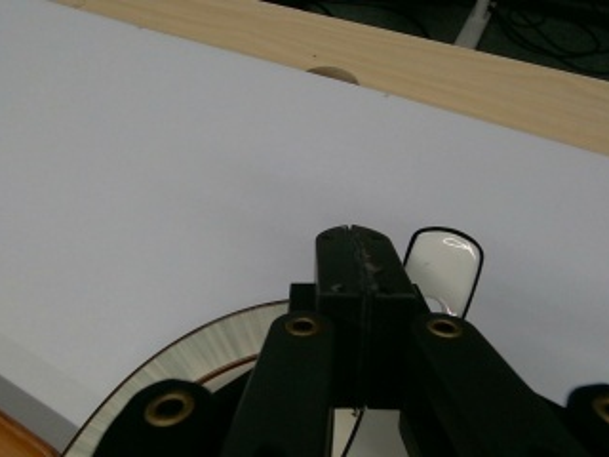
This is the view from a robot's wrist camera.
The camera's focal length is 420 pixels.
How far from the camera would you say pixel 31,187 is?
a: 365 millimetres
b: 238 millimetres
b
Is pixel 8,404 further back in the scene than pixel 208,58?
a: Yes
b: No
b
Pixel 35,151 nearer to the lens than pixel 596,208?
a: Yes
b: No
b
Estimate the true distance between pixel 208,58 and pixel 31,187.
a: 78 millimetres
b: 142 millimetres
b
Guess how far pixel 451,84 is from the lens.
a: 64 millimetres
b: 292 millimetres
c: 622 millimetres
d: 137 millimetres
b
